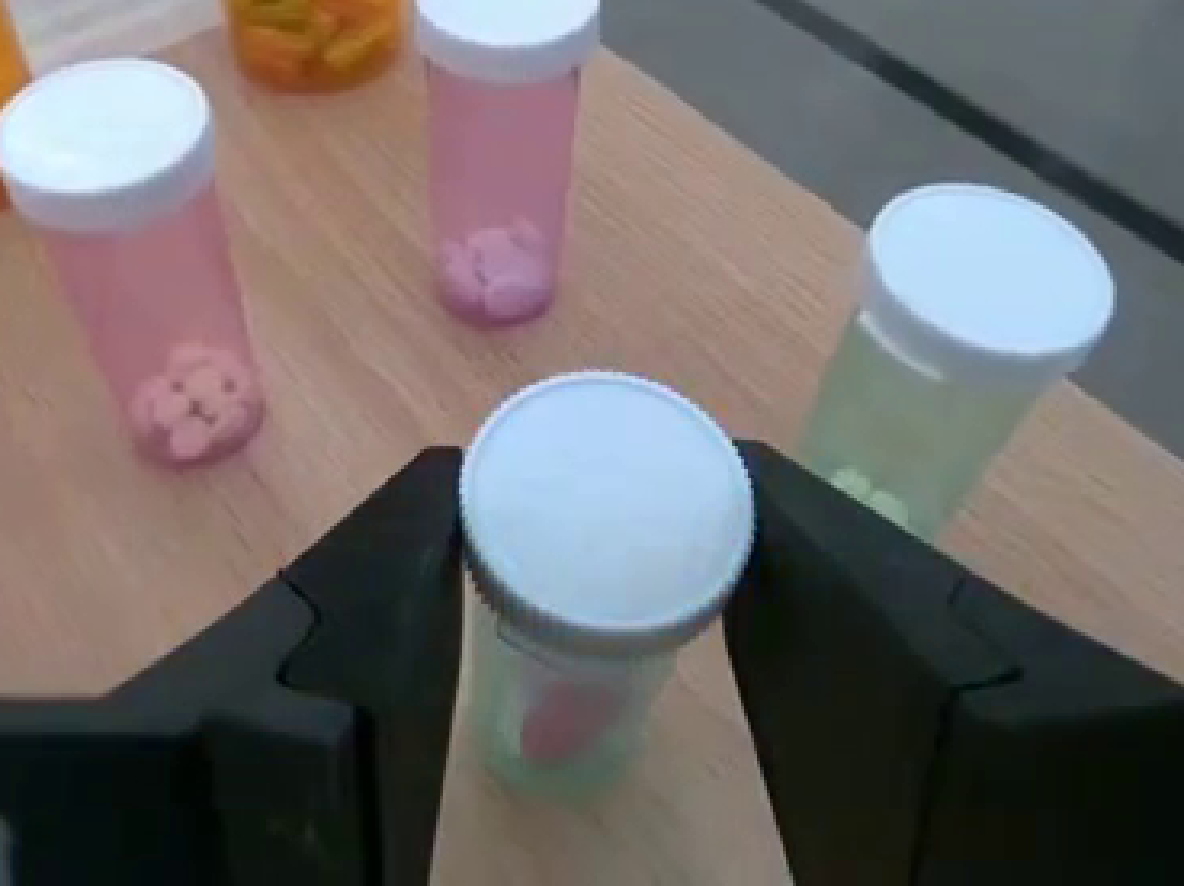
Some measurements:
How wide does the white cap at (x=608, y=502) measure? The span of the white cap at (x=608, y=502) from edge to edge is 2.5 cm.
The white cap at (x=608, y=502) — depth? The white cap at (x=608, y=502) appears at a camera distance of 9.0 cm.
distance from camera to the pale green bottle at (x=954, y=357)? The range from the camera to the pale green bottle at (x=954, y=357) is 10.9 cm.
